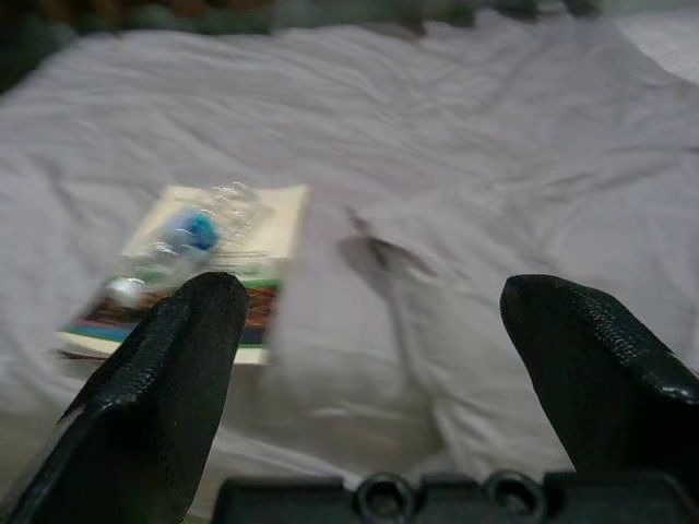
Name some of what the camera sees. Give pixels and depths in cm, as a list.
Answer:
- bottle (179, 246): 46.1 cm

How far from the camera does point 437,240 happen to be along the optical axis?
0.408 meters

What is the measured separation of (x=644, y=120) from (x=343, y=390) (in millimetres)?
602

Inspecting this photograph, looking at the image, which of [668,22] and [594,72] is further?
[668,22]

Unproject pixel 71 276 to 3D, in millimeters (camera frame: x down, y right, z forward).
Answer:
(19, -307, 489)

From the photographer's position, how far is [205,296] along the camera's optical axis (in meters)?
0.084

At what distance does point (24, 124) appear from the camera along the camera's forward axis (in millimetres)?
808

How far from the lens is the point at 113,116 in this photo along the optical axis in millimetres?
810

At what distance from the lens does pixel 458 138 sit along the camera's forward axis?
0.683m

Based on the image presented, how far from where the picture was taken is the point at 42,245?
1.747ft

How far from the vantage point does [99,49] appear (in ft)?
3.414

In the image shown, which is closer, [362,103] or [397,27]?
[362,103]

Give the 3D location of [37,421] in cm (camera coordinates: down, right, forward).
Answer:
(15.1, -29.0, 41.2)

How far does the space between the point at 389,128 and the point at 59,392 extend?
0.568 meters

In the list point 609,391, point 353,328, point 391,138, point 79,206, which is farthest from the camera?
point 391,138

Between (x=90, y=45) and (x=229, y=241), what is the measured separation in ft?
2.883

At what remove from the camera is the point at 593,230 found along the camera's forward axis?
446 millimetres

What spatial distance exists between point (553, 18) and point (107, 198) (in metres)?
1.037
